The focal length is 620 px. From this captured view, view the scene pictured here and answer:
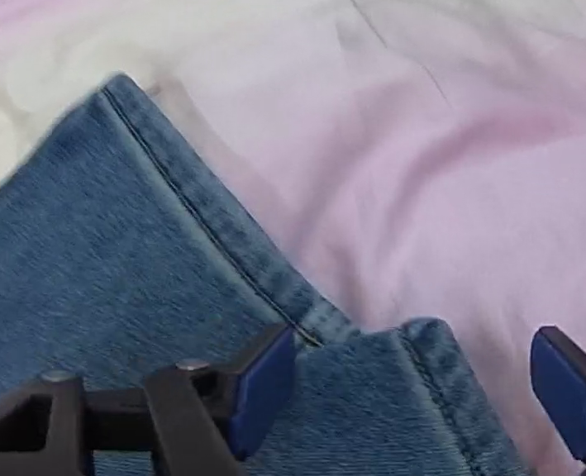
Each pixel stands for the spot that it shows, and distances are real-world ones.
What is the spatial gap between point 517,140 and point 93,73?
0.675 feet

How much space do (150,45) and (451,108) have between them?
149 mm

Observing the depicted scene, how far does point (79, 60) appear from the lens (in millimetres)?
307

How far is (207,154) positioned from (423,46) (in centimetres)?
9.8

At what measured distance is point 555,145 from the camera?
0.21 meters

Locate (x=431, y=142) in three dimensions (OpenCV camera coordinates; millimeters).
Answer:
(51, -35, 221)

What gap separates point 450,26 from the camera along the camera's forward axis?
0.814ft

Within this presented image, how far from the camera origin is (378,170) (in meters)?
0.22

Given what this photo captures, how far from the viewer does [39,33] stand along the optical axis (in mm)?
340

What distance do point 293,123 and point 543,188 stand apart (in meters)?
0.10

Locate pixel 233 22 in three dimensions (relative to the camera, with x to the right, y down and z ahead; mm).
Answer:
(-29, -96, 267)

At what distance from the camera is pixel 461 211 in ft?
0.70

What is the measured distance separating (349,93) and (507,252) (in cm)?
8.6

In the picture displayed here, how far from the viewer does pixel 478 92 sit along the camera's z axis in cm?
22.7

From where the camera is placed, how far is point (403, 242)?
0.21m

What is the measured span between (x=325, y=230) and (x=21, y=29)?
0.27 meters

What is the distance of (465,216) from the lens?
0.690ft

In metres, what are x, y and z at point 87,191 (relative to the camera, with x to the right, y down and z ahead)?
(-0.076, -0.016, 0.217)
